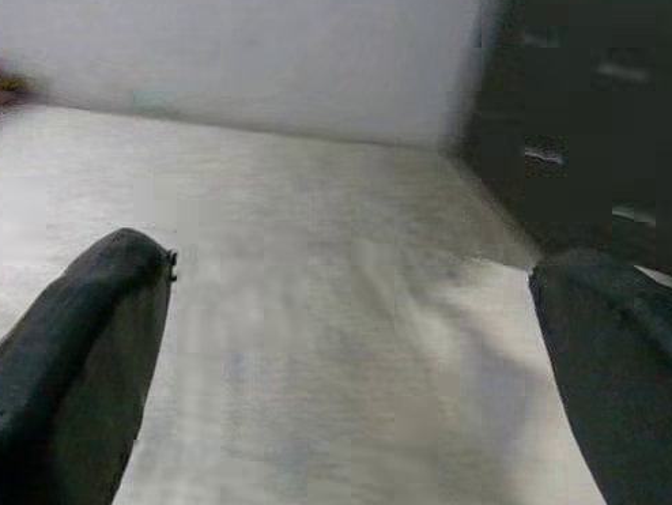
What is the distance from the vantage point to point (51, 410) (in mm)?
57

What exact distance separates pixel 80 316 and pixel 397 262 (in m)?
0.91

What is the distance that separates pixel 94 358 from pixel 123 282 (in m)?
0.01

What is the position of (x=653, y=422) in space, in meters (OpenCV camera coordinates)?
(0.039, 0.021, 0.072)

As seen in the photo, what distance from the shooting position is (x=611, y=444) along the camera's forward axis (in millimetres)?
83

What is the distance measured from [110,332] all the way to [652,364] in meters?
0.07

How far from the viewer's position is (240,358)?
2.282 feet

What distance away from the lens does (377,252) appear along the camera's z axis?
3.204 ft

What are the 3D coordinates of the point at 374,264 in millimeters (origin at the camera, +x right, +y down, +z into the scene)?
(63, 20, 940)

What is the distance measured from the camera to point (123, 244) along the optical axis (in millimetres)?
86

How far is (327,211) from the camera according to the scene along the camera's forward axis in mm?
1078

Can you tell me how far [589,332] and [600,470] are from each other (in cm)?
2.0

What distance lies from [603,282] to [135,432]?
0.07 m

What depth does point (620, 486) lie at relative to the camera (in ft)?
0.27

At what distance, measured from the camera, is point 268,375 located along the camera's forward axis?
67.9cm

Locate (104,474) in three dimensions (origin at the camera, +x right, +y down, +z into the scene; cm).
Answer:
(-3.1, 2.9, 7.3)

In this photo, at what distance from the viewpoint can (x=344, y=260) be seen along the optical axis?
93.4cm
